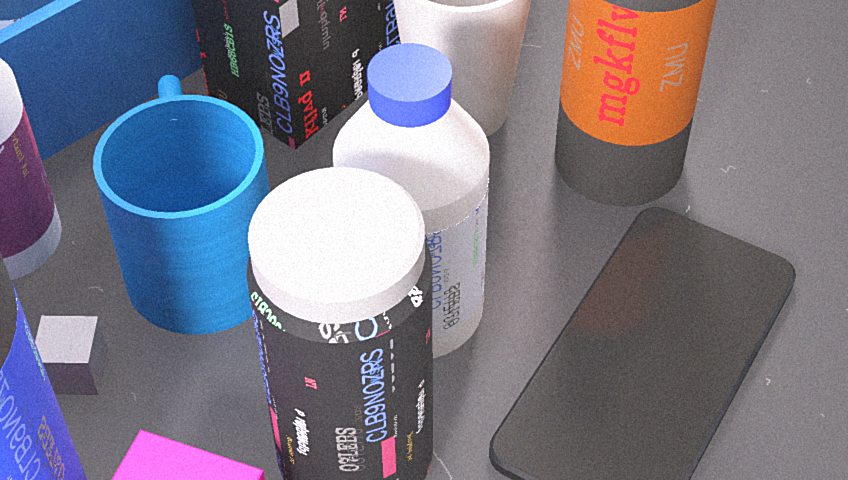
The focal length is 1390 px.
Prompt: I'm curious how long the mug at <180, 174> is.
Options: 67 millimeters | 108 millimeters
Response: 108 millimeters

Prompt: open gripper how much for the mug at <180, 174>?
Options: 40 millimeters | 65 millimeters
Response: 65 millimeters

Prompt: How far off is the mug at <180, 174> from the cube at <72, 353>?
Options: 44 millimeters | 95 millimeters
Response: 95 millimeters

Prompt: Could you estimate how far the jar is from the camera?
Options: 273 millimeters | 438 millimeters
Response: 438 millimeters

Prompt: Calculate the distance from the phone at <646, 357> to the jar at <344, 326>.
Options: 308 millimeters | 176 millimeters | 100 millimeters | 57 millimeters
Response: 176 millimeters

